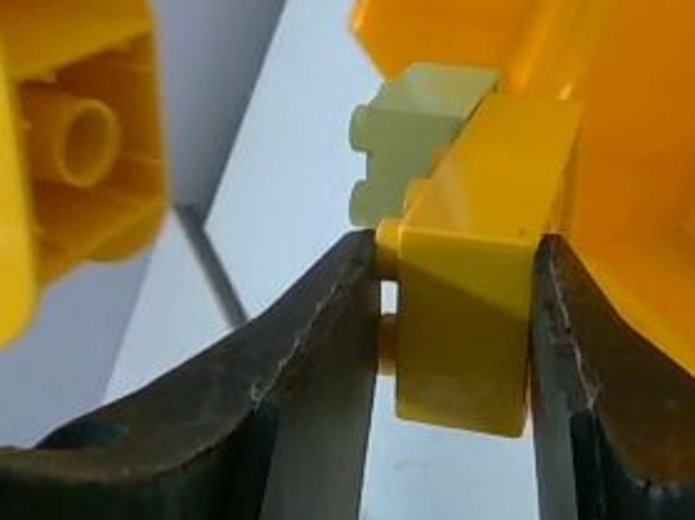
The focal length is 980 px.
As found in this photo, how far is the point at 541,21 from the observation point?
40.2 centimetres

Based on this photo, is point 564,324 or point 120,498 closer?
point 120,498

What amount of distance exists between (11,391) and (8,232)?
0.685 meters

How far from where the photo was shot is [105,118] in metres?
0.154

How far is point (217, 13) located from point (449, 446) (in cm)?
32.9

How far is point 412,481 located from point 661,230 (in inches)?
8.18

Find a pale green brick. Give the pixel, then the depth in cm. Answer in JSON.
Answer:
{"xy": [417, 138], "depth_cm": 17.8}

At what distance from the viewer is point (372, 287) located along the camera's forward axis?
0.438 ft

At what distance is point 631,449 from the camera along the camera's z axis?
0.229 ft

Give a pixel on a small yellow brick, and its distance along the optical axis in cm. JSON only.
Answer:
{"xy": [477, 264], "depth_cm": 13.5}

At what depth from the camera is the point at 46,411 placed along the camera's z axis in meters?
0.823

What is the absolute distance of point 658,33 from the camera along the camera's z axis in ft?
0.925

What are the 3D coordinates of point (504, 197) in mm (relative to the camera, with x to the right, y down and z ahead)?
(24, -9, 147)

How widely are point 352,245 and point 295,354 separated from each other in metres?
0.042

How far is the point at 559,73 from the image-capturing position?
0.287 metres

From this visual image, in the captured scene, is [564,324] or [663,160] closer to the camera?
[564,324]

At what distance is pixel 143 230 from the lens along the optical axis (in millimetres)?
170

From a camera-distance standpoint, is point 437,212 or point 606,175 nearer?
point 437,212

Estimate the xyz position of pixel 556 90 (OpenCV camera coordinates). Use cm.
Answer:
(6.3, -5.1, 28.8)
